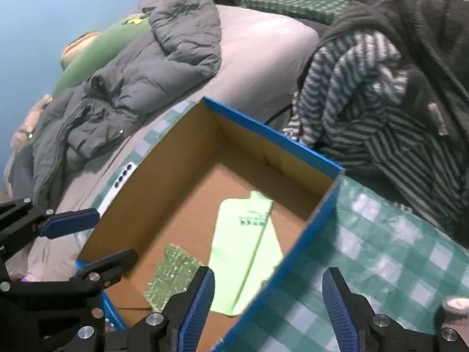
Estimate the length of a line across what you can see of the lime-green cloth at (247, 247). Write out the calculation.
Actual size ≈ 18.1 cm
Opposite edges: (234, 315), (258, 192)
Size in pixels = sqrt((258 - 234)^2 + (315 - 192)^2) = 125 px
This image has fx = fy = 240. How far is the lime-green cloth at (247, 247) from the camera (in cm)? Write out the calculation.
Distance = focal length * actual size / size in pixels = 240 * 18.1 / 125 = 34.8 cm
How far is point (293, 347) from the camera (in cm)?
28.9
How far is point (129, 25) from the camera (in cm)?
91.6
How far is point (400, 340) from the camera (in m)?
0.064
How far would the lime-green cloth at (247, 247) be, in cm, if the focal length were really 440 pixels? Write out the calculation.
Distance = focal length * actual size / size in pixels = 440 * 18.1 / 125 = 63.7 cm
